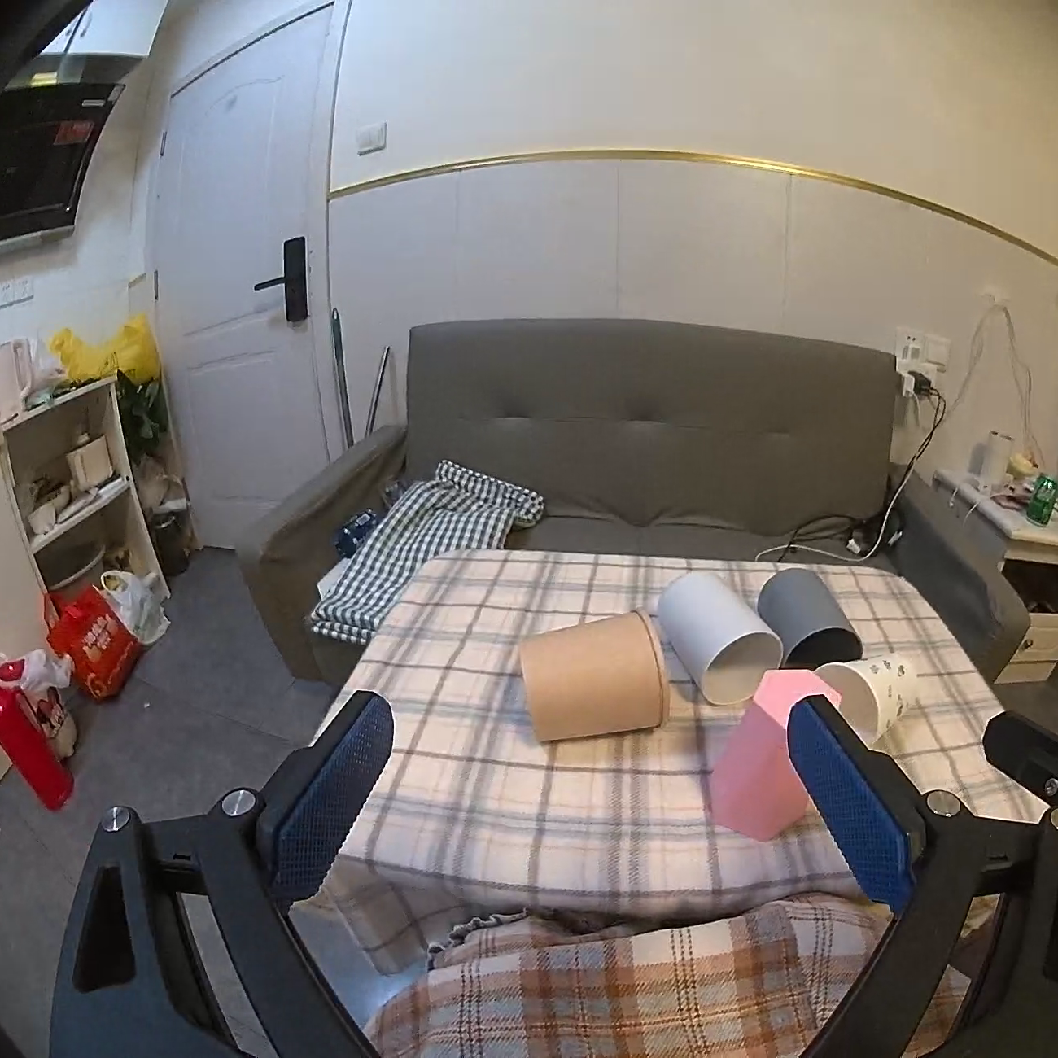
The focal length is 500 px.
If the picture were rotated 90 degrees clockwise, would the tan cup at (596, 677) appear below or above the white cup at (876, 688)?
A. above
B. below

A.

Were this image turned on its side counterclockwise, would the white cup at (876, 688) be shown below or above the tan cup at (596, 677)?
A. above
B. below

A.

